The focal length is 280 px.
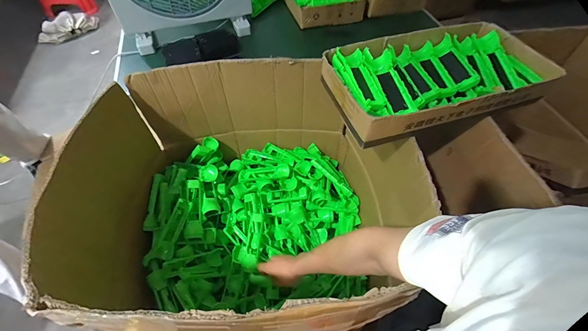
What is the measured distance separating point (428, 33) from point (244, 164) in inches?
25.12

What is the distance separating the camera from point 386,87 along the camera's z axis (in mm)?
542

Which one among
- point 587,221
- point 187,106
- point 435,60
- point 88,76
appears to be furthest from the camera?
point 88,76

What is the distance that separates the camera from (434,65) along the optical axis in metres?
0.591

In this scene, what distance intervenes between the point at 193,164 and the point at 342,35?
0.639 meters

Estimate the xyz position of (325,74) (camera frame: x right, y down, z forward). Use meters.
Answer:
(0.064, -0.189, 0.580)

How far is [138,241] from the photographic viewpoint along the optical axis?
2.376 feet

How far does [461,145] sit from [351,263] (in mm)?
403

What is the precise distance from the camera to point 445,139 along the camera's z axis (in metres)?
0.749

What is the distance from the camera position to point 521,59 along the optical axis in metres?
0.633

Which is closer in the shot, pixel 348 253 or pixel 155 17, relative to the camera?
pixel 348 253

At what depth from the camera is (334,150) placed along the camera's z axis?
0.958m

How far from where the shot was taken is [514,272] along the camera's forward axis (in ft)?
0.777

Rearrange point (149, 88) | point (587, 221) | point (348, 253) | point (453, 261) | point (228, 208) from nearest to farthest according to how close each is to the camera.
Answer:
point (587, 221), point (453, 261), point (348, 253), point (149, 88), point (228, 208)

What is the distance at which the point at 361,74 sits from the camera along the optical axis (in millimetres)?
556

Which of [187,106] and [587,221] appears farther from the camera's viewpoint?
[187,106]

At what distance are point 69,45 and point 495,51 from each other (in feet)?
8.712

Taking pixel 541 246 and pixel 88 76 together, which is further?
pixel 88 76

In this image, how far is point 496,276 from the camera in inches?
9.86

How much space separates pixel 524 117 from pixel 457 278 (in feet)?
3.385

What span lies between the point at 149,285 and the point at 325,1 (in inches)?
36.17

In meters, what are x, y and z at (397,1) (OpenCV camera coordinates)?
(0.335, -0.530, 0.906)

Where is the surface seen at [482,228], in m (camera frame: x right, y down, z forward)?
(0.191, 0.064, 0.284)
